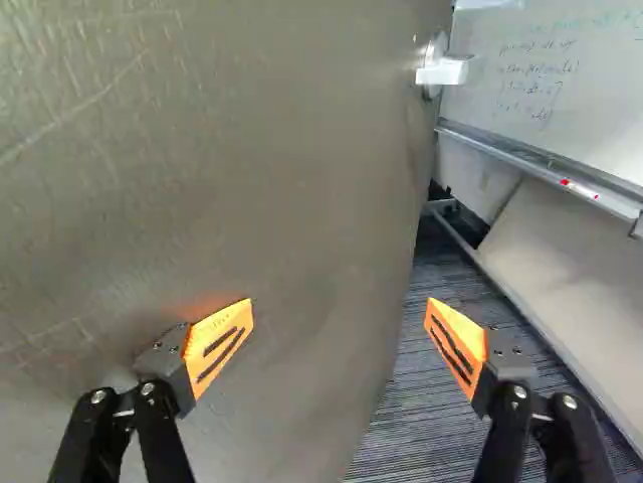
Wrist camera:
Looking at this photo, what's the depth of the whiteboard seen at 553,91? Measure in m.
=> 0.790 metres.
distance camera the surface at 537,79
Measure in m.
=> 0.842 metres.
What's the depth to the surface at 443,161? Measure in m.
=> 2.089 metres.
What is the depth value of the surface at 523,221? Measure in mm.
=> 1153 millimetres.
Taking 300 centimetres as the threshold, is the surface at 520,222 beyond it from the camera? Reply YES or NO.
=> NO.
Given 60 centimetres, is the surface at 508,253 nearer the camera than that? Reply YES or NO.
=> NO.
